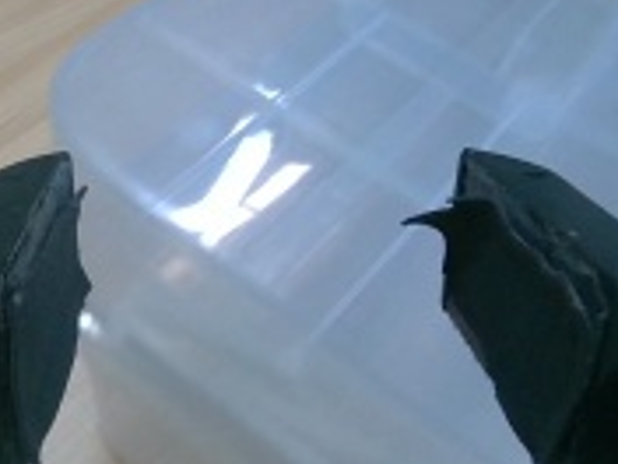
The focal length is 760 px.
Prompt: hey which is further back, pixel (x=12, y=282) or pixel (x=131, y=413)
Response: pixel (x=131, y=413)

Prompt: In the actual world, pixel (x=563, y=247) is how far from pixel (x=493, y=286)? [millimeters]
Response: 16

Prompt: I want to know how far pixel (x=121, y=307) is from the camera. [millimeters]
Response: 224

